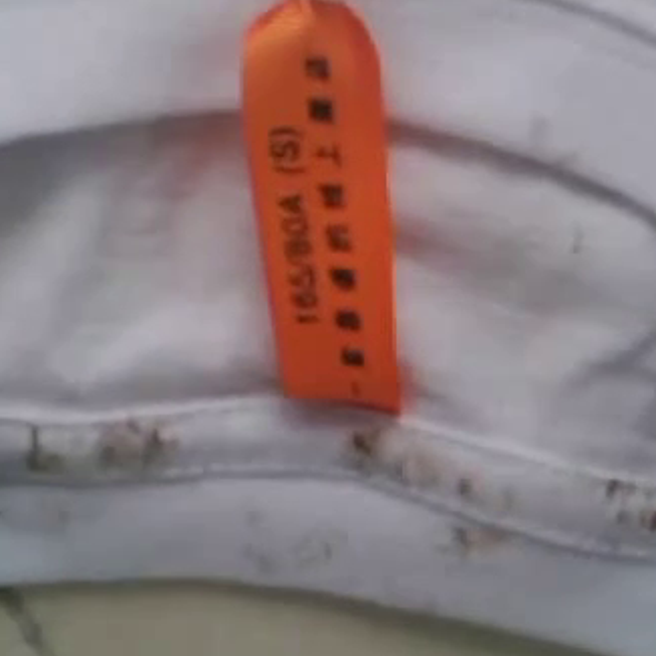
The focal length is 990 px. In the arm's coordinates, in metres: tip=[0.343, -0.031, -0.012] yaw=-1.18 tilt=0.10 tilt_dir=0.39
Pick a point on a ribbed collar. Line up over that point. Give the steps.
Ribbed collar: at (353, 459)
Spot straight below the gripper: (341, 445)
Error right in the picture: about 0.001 m
Error up in the picture: about -0.003 m
Picture right, in the arm's axes = (cos(yaw), sin(yaw)) = (cos(-1.18), sin(-1.18)) = (0.381, -0.925)
Picture up, in the arm's axes = (-sin(yaw), cos(yaw)) = (0.925, 0.381)
Move = error right * picture right + error up * picture up = 0.001 * (0.381, -0.925) + (-0.003) * (0.925, 0.381) = (-0.002, -0.002) m
New position = tip + move = (0.343, -0.031) + (-0.002, -0.002) = (0.341, -0.033) m
Distance to move = sqrt((-0.002)^2 + (-0.002)^2) = 0.003 m
Lined up before the move (within 0.02 m)? 0.003 < 0.02, so yes
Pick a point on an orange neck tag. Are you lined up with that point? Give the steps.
Orange neck tag: at (326, 204)
Spot straight below the gripper: (341, 445)
Error right in the picture: about -0.002 m
Error up in the picture: about 0.031 m
Picture right, in the arm's axes = (cos(yaw), sin(yaw)) = (cos(-1.18), sin(-1.18)) = (0.381, -0.925)
Picture up, in the arm's axes = (-sin(yaw), cos(yaw)) = (0.925, 0.381)
Move = error right * picture right + error up * picture up = -0.002 * (0.381, -0.925) + 0.031 * (0.925, 0.381) = (0.028, 0.014) m
New position = tip + move = (0.343, -0.031) + (0.028, 0.014) = (0.371, -0.017) m
Distance to move = sqrt(0.028^2 + 0.014^2) = 0.031 m
Lined up (within 0.02 m)? 0.031 >= 0.02, so no
